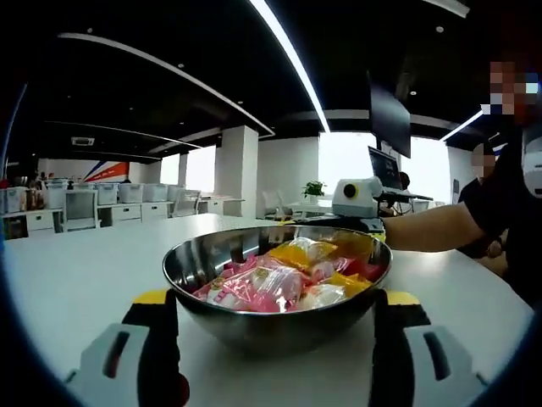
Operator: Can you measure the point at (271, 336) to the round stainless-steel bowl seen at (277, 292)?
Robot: 4.2 centimetres
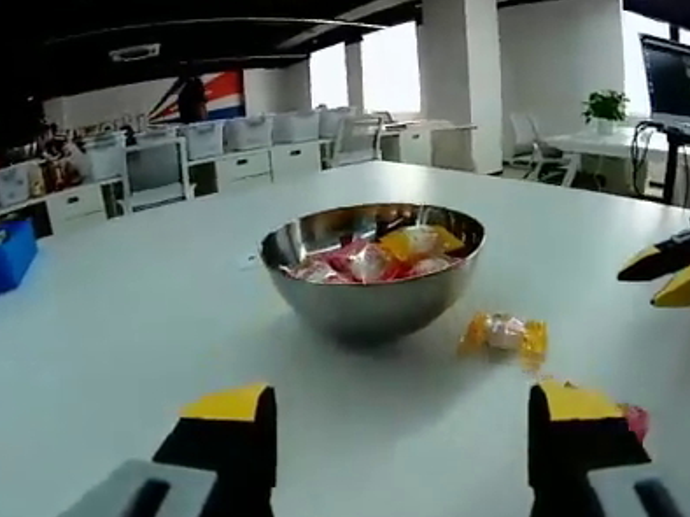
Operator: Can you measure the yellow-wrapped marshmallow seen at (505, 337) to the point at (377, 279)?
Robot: 12.1 centimetres
